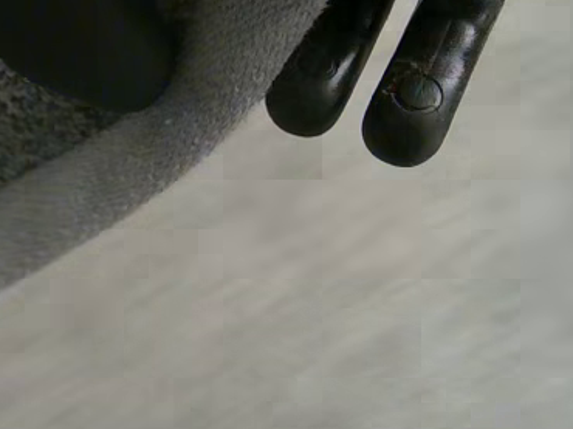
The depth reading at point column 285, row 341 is 63.3 centimeters.
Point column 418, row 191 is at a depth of 66.5 centimeters.
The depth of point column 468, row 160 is 68.0 centimeters.
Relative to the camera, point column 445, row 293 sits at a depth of 69.2 centimeters.
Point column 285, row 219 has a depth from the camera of 61.7 centimeters.
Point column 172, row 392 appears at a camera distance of 59.8 centimeters.
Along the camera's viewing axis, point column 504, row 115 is 68.7 centimeters out.
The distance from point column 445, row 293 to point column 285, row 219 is 20.2 centimeters.
